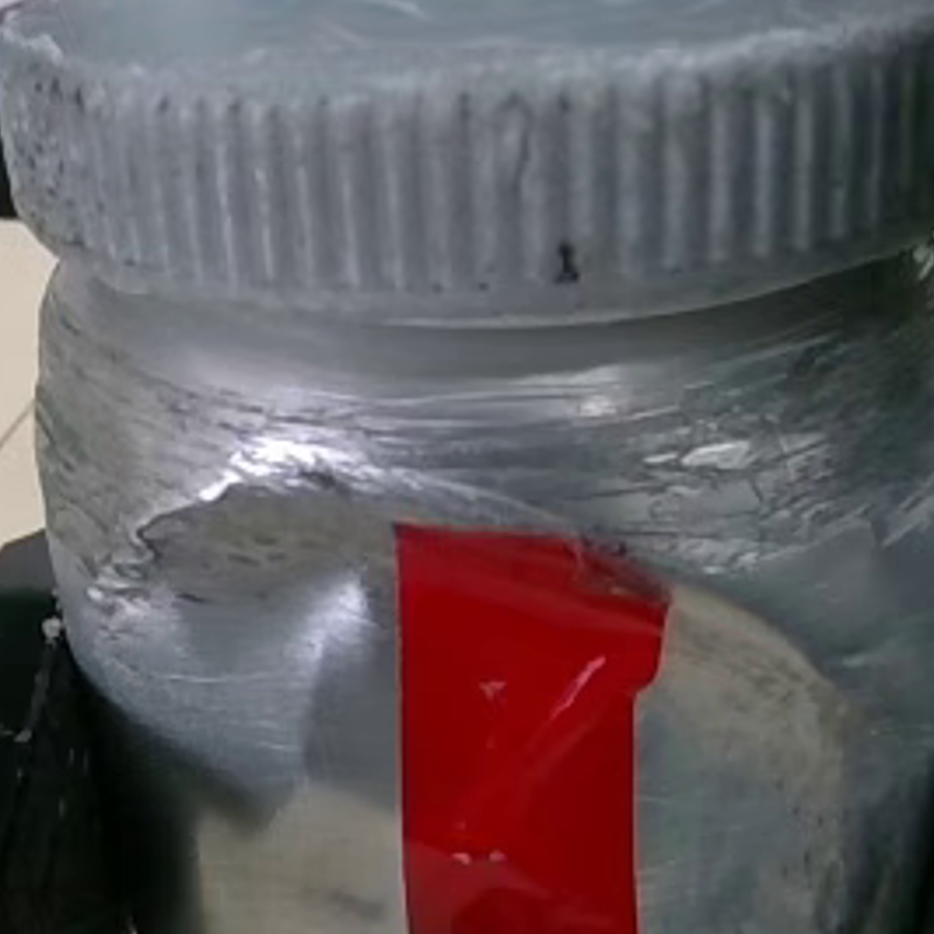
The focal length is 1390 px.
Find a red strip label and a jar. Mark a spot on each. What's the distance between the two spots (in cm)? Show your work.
Red strip label: at (529, 634), depth ≈ 5.9 cm
Jar: at (505, 390), depth ≈ 5.7 cm
Offset across the image ≈ 1.1 cm
Depth offset = 5.9 − 5.7 = 0.2 cm
Straight-line distance = √(offset across the image² + depth offset²) = √(1.1² + 0.2²) = 1.1 cm
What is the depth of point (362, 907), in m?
0.07
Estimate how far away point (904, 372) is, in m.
0.06
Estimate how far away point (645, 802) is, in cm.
6.2
